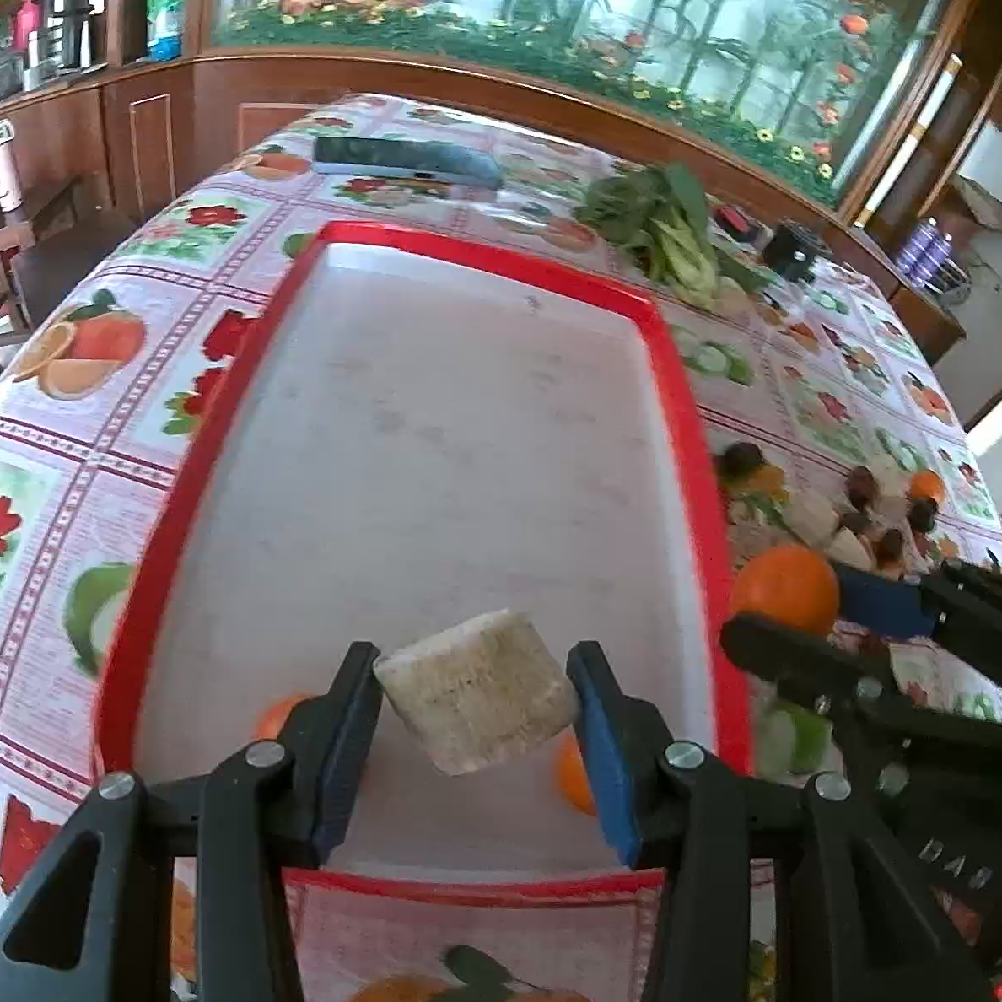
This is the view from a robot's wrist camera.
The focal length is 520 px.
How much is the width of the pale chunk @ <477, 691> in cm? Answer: About 3.2 cm.
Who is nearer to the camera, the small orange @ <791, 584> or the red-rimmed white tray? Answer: The small orange.
